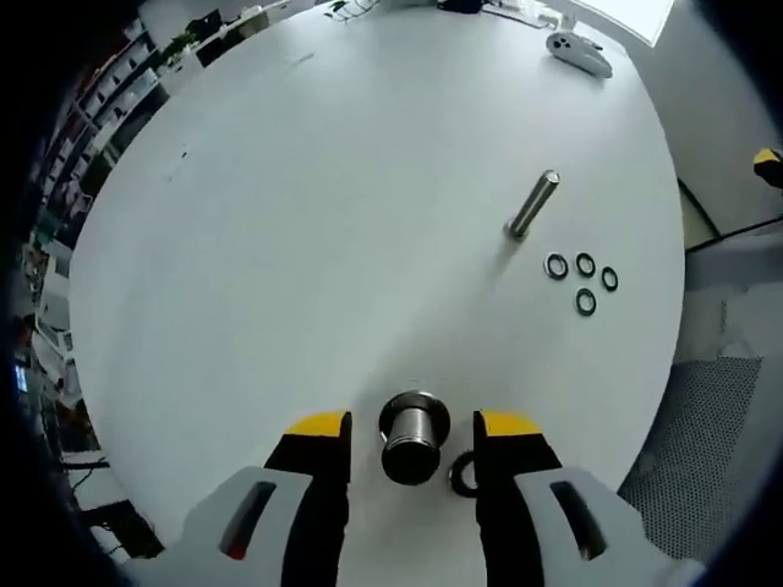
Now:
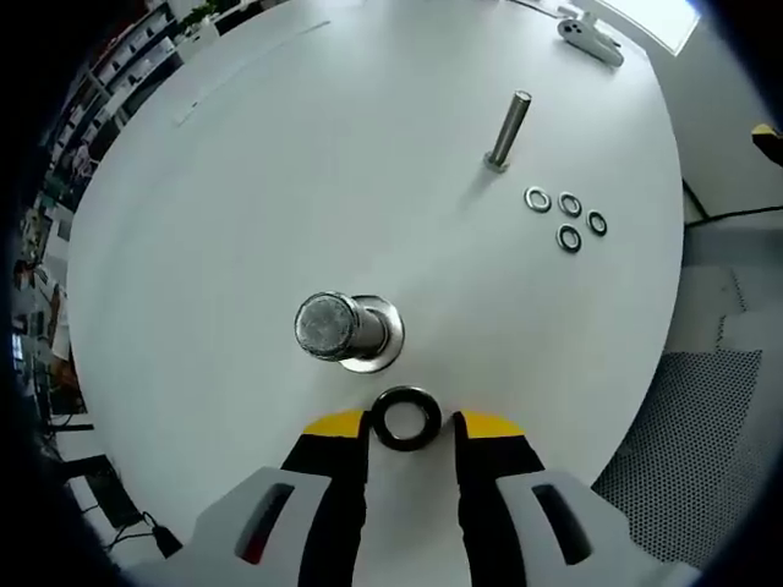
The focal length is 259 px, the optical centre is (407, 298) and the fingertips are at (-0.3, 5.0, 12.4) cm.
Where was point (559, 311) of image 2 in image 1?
[577, 372]
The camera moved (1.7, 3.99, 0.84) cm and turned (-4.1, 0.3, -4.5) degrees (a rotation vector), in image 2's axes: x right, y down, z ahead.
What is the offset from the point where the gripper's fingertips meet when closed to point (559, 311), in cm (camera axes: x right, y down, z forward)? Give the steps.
Same point in image 1: (577, 372)
Lens distortion: too large to triangulate
Depth ≈ 13.4 cm
Right of the camera ≈ 9.0 cm
Down from the camera ≈ 0.8 cm
Offset = (right, down, depth) - fingertips = (9.0, 0.8, 13.4) - (-0.3, 5.0, 12.4) = (9.3, -4.2, 1.0) cm
Between the fingers? no
